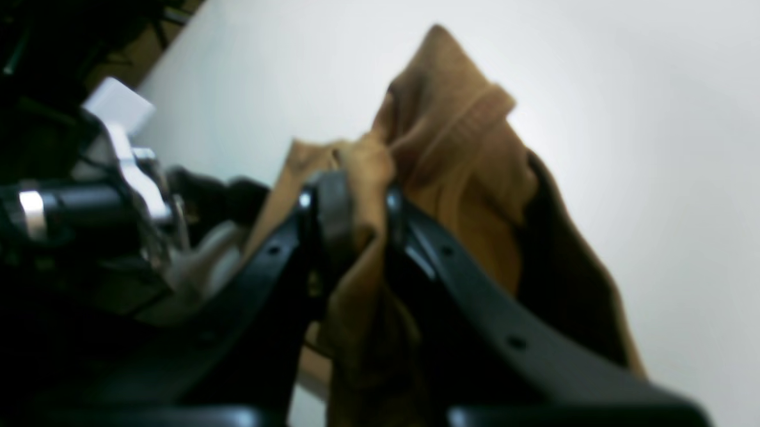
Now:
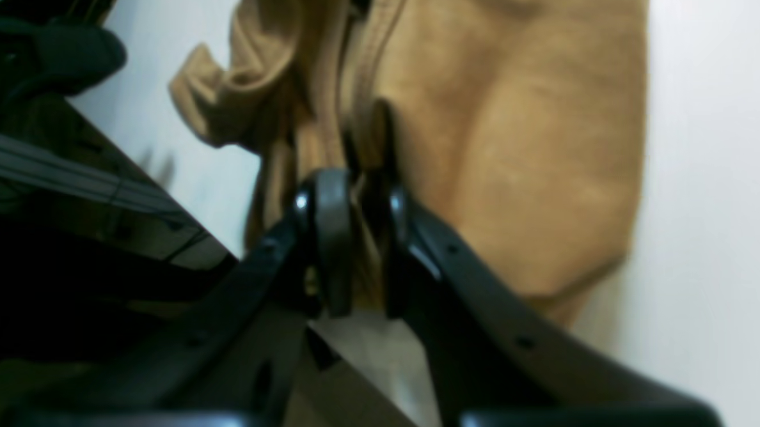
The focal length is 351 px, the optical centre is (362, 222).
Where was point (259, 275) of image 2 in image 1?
on the gripper
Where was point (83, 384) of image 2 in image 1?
on the gripper
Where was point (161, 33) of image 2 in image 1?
[159, 137]
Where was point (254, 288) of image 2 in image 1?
on the gripper
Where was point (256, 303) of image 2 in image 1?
on the gripper
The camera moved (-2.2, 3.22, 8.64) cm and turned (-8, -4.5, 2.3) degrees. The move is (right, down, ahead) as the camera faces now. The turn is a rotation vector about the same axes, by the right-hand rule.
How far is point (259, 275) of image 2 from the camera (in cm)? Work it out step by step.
In image 1: it moves with the camera, so can't triangulate
Depth ~ 7.5 cm
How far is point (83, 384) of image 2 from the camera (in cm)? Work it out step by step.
In image 1: it moves with the camera, so can't triangulate
Depth ~ 4.8 cm
